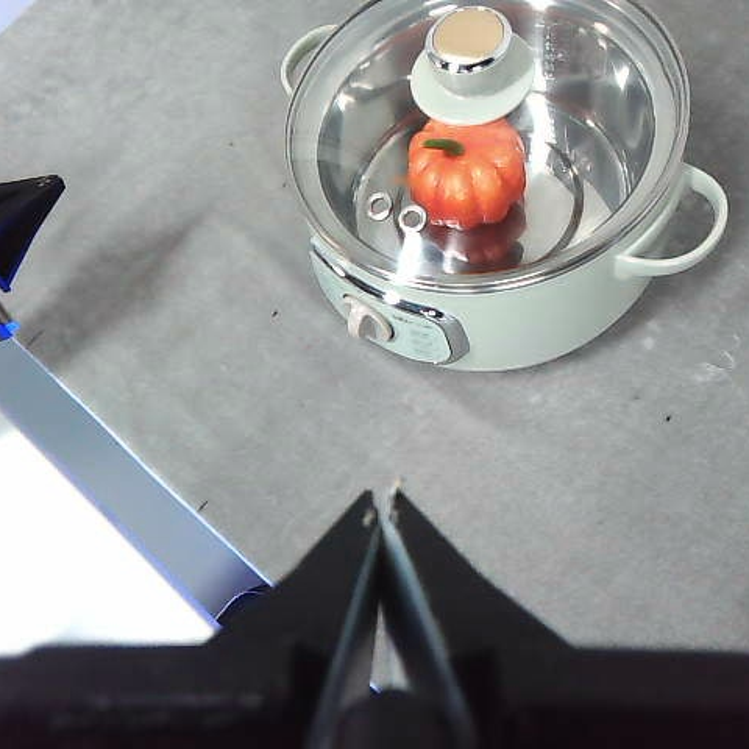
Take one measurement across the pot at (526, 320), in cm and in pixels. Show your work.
Physical size ≈ 25.0 cm
Opposite edges: (291, 185), (720, 185)
Size in pixels = 720 − 291 = 429 px
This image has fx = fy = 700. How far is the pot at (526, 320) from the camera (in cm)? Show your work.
Distance = focal length × physical size ÷ size in pixels = 700 × 25.0 ÷ 429 = 40.8 cm
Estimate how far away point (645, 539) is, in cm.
44.7
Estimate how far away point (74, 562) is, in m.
0.51
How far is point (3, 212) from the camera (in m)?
0.46
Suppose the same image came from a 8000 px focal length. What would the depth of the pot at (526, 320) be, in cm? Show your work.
Distance = focal length × physical size ÷ size in pixels = 8000 × 25.0 ÷ 429 = 466.2 cm
